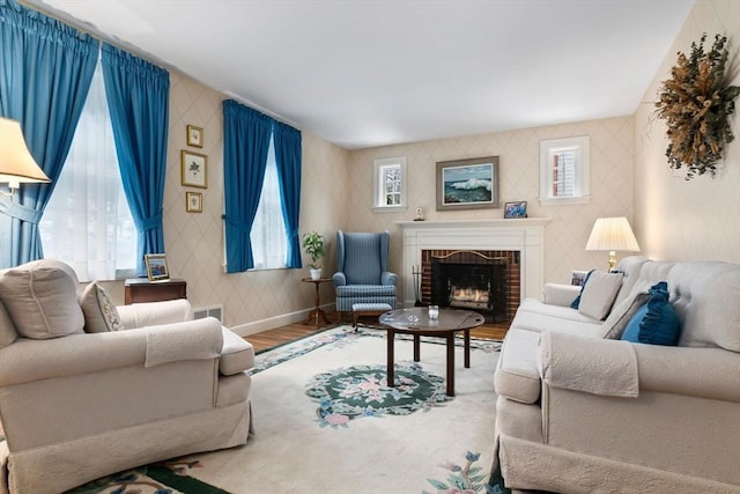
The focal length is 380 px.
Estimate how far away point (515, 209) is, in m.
5.15
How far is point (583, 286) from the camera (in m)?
3.41
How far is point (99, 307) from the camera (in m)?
1.78
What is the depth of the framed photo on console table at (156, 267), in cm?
310.6
